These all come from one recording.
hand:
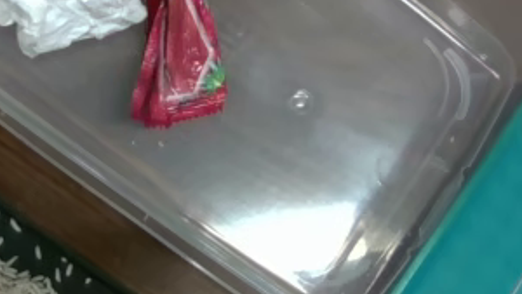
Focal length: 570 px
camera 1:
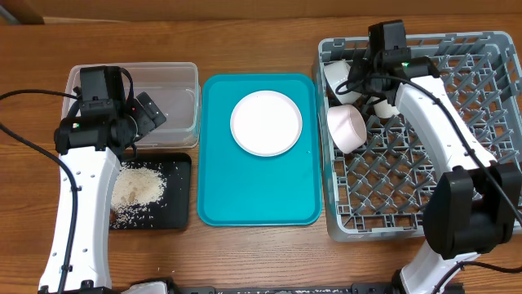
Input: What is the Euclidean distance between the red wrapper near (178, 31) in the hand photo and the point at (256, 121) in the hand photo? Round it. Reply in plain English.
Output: Roughly 7cm in a straight line.
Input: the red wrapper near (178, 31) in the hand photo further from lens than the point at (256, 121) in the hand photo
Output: Nope
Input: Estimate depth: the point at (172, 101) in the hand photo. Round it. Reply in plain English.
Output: Looks like 25cm.
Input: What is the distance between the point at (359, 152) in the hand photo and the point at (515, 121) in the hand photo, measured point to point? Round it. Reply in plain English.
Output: That's roughly 9cm.
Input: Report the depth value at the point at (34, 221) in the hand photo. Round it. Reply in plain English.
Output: Estimated at 26cm.
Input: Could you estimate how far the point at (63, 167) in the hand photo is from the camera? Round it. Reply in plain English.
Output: 27cm, roughly.
